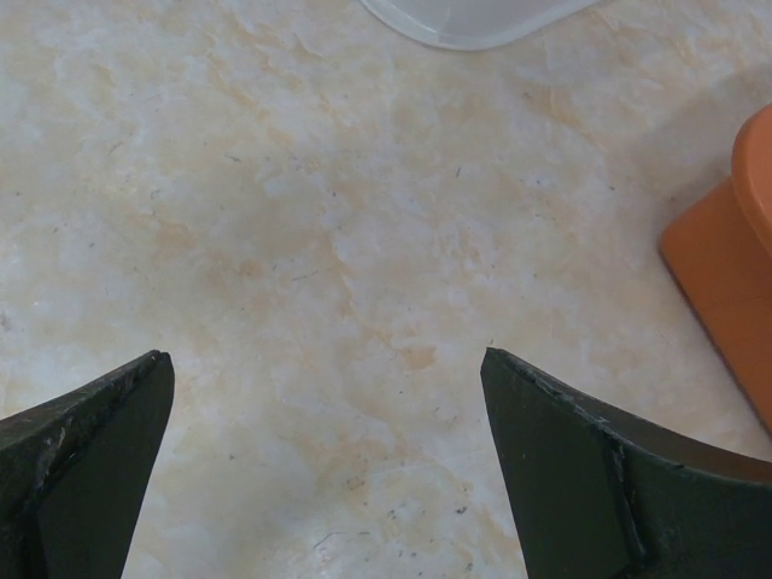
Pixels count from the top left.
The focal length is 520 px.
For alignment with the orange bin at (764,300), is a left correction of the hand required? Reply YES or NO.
NO
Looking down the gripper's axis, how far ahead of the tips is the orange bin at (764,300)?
3.7 in
